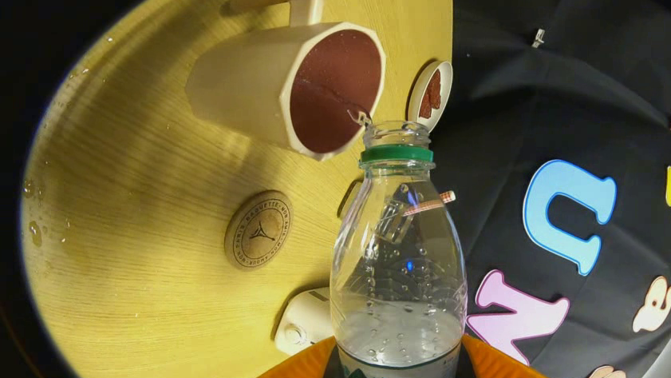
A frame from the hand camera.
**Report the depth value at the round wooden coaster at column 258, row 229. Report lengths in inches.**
approx. 10.4 inches

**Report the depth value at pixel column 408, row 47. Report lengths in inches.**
approx. 17.0 inches

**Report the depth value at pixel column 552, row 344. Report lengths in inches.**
approx. 15.1 inches

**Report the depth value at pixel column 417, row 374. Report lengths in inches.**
approx. 3.0 inches

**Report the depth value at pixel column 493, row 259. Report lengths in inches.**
approx. 20.7 inches

